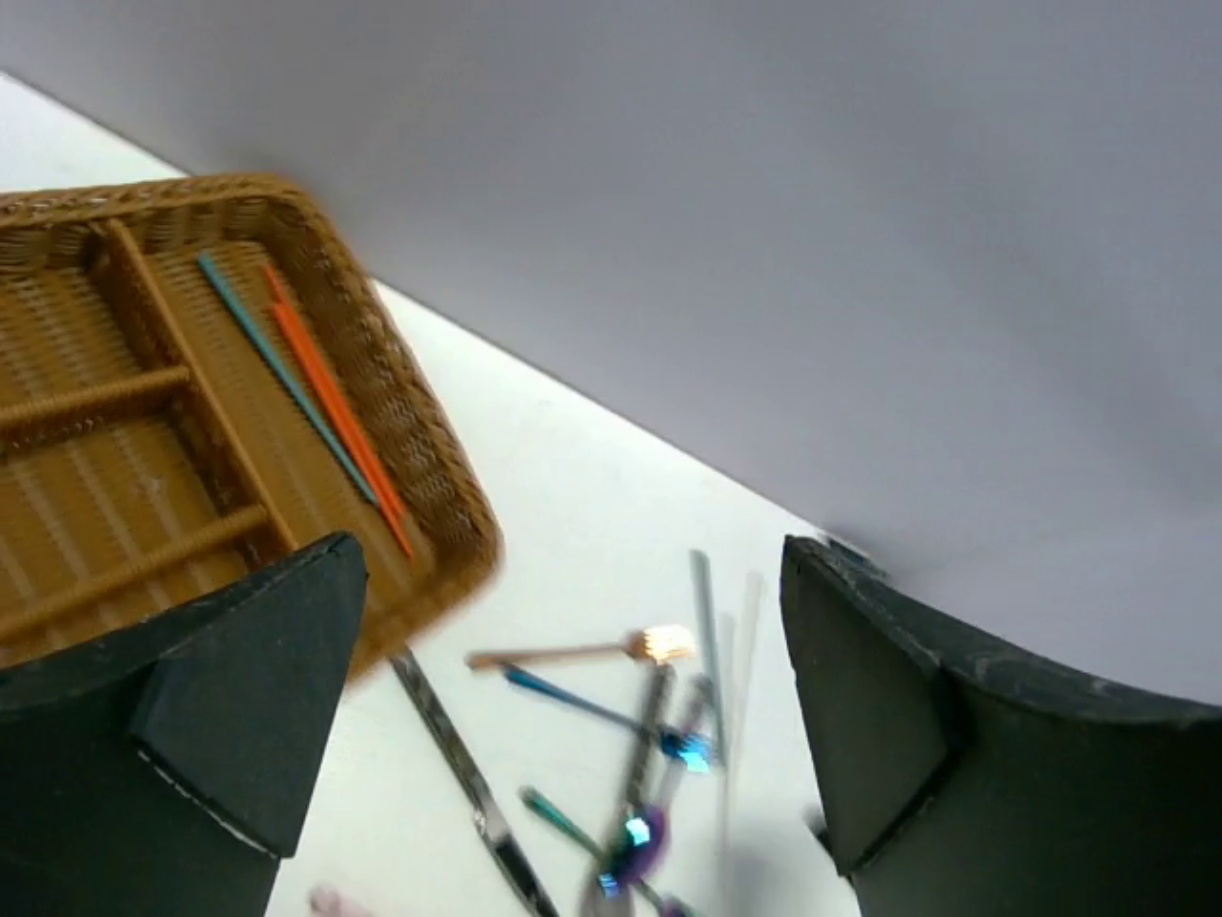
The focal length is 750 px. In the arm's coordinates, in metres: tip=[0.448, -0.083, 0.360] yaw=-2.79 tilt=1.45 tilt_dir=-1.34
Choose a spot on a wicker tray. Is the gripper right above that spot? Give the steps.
Wicker tray: pixel (163, 469)
Where the gripper would land: (121, 745)
Offset right in the picture ≈ -0.022 m (measured in the arm's xy plane; from this camera angle, the point appears right of the landing spot)
Offset up in the picture ≈ 0.143 m
Picture right, in the arm's axes = (cos(yaw), sin(yaw)) = (cos(-2.79), sin(-2.79)) = (-0.939, -0.344)
Picture up, in the arm's axes = (-sin(yaw), cos(yaw)) = (0.344, -0.939)
Move = offset right × picture right + offset up × picture up = -0.022 × (-0.939, -0.344) + 0.143 × (0.344, -0.939) = (0.070, -0.127) m
Goal = tip + move = (0.448, -0.083) + (0.070, -0.127) = (0.518, -0.210) m
Distance to move = √(0.070² + (-0.127)²) = 0.145 m
Lined up (within 0.02 m)? 0.145 ≥ 0.02, so no
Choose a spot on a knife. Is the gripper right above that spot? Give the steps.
Knife: pixel (489, 822)
Where the gripper would land: (121, 745)
Offset right in the picture ≈ 0.222 m
Offset up in the picture ≈ -0.022 m
Picture right, in the arm's axes = (cos(yaw), sin(yaw)) = (cos(-2.79), sin(-2.79)) = (-0.939, -0.344)
Picture up, in the arm's axes = (-sin(yaw), cos(yaw)) = (0.344, -0.939)
Move = offset right × picture right + offset up × picture up = 0.222 × (-0.939, -0.344) + (-0.022) × (0.344, -0.939) = (-0.216, -0.056) m
Goal = tip + move = (0.448, -0.083) + (-0.216, -0.056) = (0.232, -0.139) m
Distance to move = √((-0.216)² + (-0.056)²) = 0.223 m
Lined up (within 0.02 m)? 0.223 ≥ 0.02, so no
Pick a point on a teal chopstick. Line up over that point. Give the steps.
Teal chopstick: pixel (210, 268)
Where the gripper would land: (121, 745)
Offset right in the picture ≈ -0.035 m (measured in the arm's xy plane; from this camera angle, the point appears right of the landing spot)
Offset up in the picture ≈ 0.276 m
Picture right, in the arm's axes = (cos(yaw), sin(yaw)) = (cos(-2.79), sin(-2.79)) = (-0.939, -0.344)
Picture up, in the arm's axes = (-sin(yaw), cos(yaw)) = (0.344, -0.939)
Move = offset right × picture right + offset up × picture up = -0.035 × (-0.939, -0.344) + 0.276 × (0.344, -0.939) = (0.128, -0.247) m
Goal = tip + move = (0.448, -0.083) + (0.128, -0.247) = (0.576, -0.330) m
Distance to move = √(0.128² + (-0.247)²) = 0.278 m
Lined up already (within 0.02 m)? 0.278 ≥ 0.02, so no
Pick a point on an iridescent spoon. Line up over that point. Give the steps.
Iridescent spoon: pixel (541, 807)
Where the gripper would land: (121, 745)
Offset right in the picture ≈ 0.264 m
Offset up in the picture ≈ -0.010 m
Picture right, in the arm's axes = (cos(yaw), sin(yaw)) = (cos(-2.79), sin(-2.79)) = (-0.939, -0.344)
Picture up, in the arm's axes = (-sin(yaw), cos(yaw)) = (0.344, -0.939)
Move = offset right × picture right + offset up × picture up = 0.264 × (-0.939, -0.344) + (-0.010) × (0.344, -0.939) = (-0.251, -0.081) m
Goal = tip + move = (0.448, -0.083) + (-0.251, -0.081) = (0.197, -0.164) m
Distance to move = √((-0.251)² + (-0.081)²) = 0.264 m
Lined up already (within 0.02 m)? 0.264 ≥ 0.02, so no
